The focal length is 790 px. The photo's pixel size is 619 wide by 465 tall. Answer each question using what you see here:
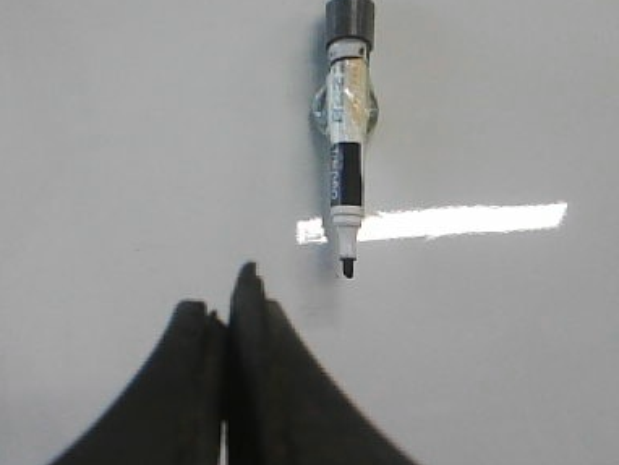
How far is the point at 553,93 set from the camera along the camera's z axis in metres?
0.381

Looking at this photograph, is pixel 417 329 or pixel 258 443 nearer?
pixel 258 443

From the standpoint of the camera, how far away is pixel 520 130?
37.9 cm

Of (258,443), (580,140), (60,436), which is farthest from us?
(580,140)

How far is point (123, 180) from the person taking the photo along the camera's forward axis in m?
0.363

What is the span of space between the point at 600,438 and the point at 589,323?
49mm

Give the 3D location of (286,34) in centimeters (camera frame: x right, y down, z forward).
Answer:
(-1.1, -9.4, 37.4)

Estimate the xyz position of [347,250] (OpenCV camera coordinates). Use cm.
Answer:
(1.6, 0.7, 34.3)

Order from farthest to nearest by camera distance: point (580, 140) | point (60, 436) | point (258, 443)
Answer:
point (580, 140), point (60, 436), point (258, 443)

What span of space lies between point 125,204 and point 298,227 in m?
0.081

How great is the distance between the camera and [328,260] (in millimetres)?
368

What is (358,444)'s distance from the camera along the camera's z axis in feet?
0.274

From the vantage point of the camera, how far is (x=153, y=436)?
0.267 ft

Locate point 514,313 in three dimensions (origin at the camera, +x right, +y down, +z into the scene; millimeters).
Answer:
(91, 36, 371)

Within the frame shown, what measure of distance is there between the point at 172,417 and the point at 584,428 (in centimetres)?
31.9

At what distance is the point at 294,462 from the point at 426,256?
11.73 inches

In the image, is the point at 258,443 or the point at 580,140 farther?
the point at 580,140

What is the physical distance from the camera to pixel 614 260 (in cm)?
37.7

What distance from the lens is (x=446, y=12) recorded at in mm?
381

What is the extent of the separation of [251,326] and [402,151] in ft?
0.889

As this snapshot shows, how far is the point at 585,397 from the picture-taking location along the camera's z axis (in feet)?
1.215

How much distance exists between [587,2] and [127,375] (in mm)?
276
